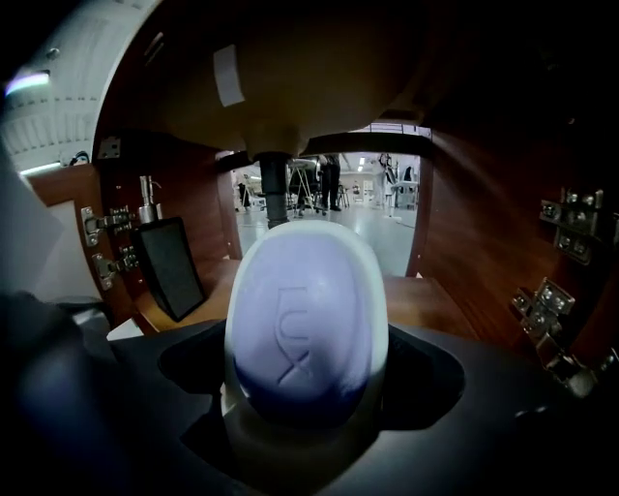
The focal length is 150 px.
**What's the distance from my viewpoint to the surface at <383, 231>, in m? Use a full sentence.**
Looking through the camera, the surface at <383, 231> is about 1.272 m away.

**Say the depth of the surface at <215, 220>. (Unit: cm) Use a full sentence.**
The camera is separated from the surface at <215, 220> by 39.8 cm.

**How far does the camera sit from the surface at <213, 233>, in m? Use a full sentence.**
The surface at <213, 233> sits 0.396 m from the camera.

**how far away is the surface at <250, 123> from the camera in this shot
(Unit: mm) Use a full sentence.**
Looking through the camera, the surface at <250, 123> is about 139 mm away.

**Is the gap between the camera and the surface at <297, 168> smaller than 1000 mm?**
No.

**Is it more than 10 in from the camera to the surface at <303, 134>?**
No.

